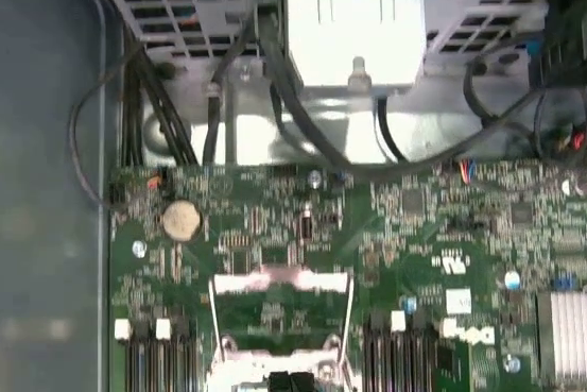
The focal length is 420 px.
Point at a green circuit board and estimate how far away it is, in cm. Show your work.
Position in the image: (435, 250)
Opposite edges: (110, 308), (537, 308)
Span in the image = 537 - 110 = 427 px
Actual span ≈ 22.5 cm
Depth = focal length * actual span / span in the image = 420 * 22.5 / 427 = 22.1 cm
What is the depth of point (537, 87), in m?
0.18
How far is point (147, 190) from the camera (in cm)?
22.7
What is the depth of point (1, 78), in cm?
13.9
